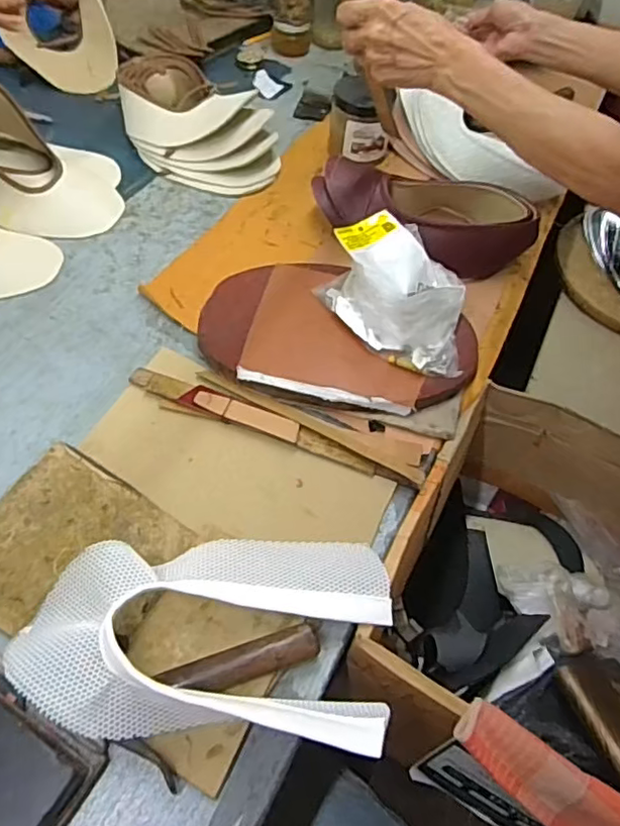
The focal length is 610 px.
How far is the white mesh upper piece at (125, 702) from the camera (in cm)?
46.6
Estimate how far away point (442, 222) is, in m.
0.76
